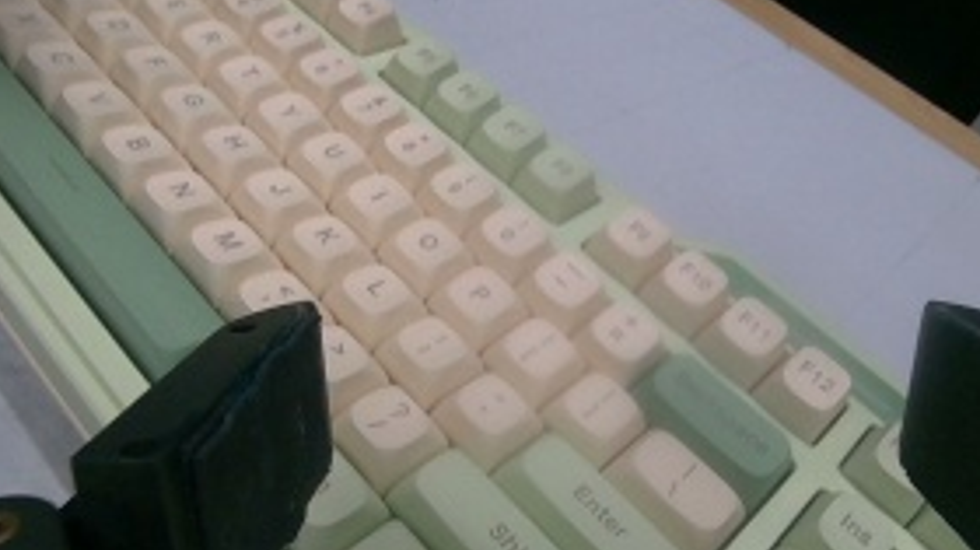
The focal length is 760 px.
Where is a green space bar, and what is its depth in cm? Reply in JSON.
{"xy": [155, 313], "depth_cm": 15.0}
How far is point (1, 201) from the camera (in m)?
0.166
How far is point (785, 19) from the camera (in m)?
0.483
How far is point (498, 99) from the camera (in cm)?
21.8
